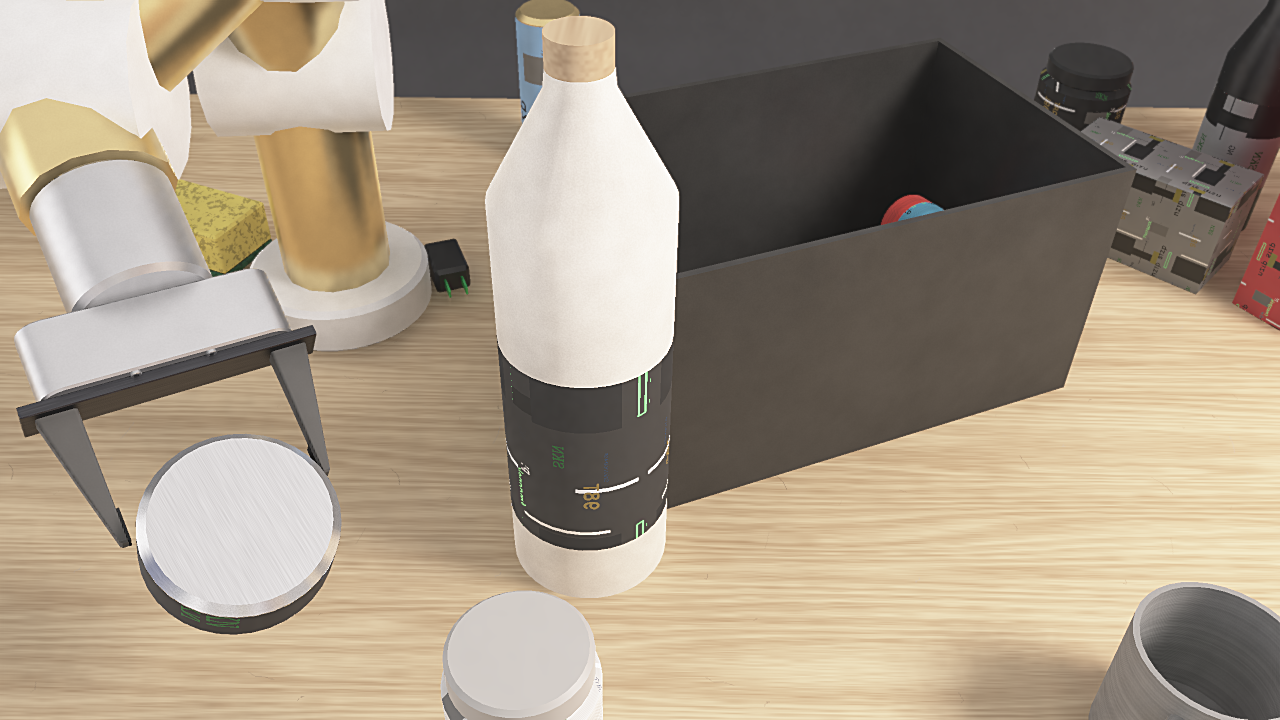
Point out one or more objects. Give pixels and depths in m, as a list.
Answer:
- box [1176, 206]: 0.830 m
- plug [447, 266]: 0.834 m

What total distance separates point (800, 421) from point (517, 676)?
312mm

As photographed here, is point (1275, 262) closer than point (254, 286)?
No

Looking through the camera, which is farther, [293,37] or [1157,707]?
[293,37]

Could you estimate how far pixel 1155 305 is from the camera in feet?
2.760

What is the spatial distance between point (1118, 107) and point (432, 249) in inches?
22.98

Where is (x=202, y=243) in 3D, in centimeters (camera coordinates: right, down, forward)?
(-32.6, -8.7, 83.4)

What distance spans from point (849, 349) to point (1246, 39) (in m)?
0.449

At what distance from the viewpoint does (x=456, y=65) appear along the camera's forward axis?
125.9 cm

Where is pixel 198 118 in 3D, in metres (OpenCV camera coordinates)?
(-0.414, -0.226, 1.050)

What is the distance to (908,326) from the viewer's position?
2.174ft

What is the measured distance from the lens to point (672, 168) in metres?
0.770

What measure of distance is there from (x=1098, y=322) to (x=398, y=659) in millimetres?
552

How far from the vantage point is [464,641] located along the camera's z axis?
42.1 cm

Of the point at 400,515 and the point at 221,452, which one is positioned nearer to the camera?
the point at 221,452

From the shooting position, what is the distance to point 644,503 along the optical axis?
1.944 feet

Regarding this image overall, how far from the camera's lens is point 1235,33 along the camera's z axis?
1.230m

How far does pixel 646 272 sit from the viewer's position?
1.628 feet
